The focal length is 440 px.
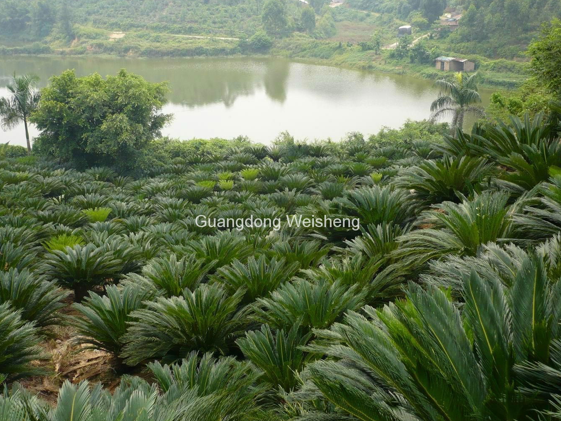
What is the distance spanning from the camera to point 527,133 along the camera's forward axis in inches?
225

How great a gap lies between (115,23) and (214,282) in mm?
78161

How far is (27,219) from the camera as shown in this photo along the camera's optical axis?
700 cm

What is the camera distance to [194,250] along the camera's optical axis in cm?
538

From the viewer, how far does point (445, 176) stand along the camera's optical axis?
5534 millimetres

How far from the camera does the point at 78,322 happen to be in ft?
12.4

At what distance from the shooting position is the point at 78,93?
1875 cm

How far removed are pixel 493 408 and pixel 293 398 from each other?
1.09 m

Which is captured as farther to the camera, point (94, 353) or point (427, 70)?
point (427, 70)

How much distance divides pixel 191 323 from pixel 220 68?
180ft

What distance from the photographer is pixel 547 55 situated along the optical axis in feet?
41.0

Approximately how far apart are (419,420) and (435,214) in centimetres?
312

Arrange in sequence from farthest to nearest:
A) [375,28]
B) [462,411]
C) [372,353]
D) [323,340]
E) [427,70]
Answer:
[375,28] > [427,70] > [323,340] > [372,353] > [462,411]

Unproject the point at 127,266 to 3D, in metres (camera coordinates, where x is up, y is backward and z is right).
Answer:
(-0.69, -5.50, -1.91)

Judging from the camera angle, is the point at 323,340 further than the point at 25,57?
No

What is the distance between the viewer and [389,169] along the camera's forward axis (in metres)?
10.4

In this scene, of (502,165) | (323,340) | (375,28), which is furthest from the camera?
(375,28)

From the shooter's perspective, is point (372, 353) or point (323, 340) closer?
point (372, 353)

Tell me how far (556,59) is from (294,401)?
13.3m

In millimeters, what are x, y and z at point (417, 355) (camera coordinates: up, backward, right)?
(-599, -1823, 565)

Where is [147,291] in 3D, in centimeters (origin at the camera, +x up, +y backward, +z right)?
(-76, -413, -125)

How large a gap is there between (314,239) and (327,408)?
3865 mm

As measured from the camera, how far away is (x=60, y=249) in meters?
5.54
